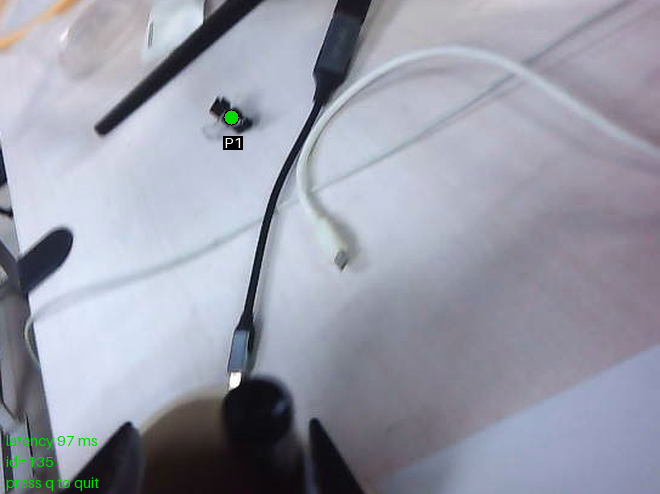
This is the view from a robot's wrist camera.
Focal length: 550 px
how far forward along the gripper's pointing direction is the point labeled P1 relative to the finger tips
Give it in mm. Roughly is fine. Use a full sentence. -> The fingertips would draw level with the point labeled P1 after a forward move of 275 millimeters.
